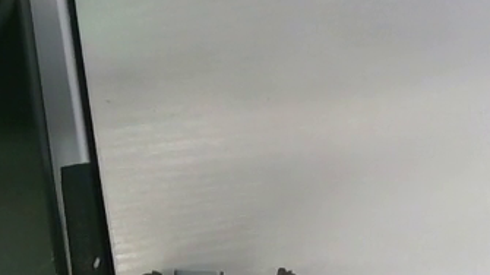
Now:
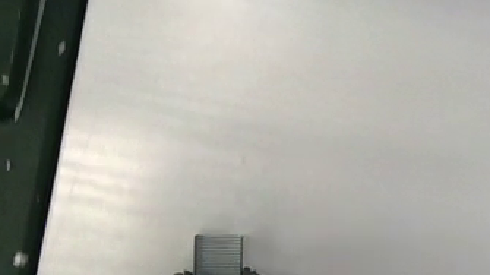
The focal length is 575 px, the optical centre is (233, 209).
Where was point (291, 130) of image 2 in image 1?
[336, 261]
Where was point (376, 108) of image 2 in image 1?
[404, 211]
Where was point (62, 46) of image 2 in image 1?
[96, 261]
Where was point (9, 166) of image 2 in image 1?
out of view
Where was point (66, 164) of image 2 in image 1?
out of view
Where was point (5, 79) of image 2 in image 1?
out of view
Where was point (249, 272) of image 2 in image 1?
on the gripper
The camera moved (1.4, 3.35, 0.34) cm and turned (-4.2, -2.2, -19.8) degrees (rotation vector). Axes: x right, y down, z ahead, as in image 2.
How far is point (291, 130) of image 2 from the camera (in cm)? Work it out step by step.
Same point in image 1: (336, 261)
Lens distortion: small
With the camera's turn undone = (336, 261) rotated by (4.2, 2.2, 19.8) degrees = (341, 255)
Disparity in y = 255 - 130 = 125 px
Pixels from centre = 255 - 209 = 46 px
Depth = (focal length * move down - pixels from centre * move ahead) / disparity = (575 * 3.35 - 46 * 0.34) / 125 = (1926.25 - 15.64) / 125 = 1910.61 / 125 = 15.3 cm
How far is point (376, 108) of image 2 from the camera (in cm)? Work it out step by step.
Same point in image 1: (404, 211)
Lens distortion: small
With the camera's turn undone = (404, 211) rotated by (4.2, 2.2, 19.8) degrees = (424, 232)
Disparity in y = 232 - 108 = 124 px
Pixels from centre = 232 - 209 = 23 px
Depth = (focal length * move down - pixels from centre * move ahead) / disparity = (575 * 3.35 - 23 * 0.34) / 124 = (1926.25 - 7.82) / 124 = 1918.43 / 124 = 15.5 cm
